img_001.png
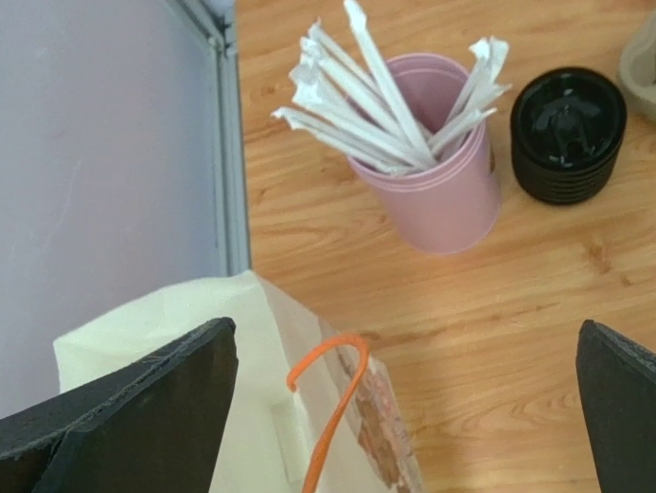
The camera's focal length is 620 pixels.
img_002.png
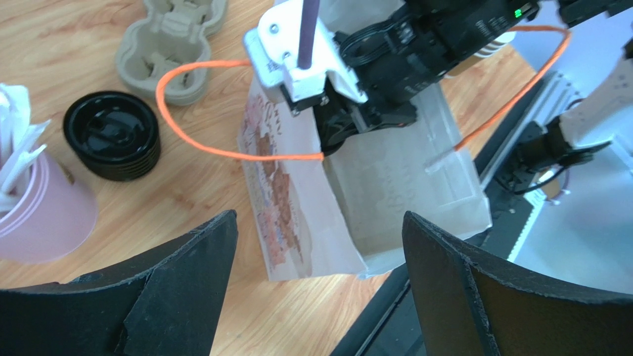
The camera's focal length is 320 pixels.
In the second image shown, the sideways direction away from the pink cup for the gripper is right.
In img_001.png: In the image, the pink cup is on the right.
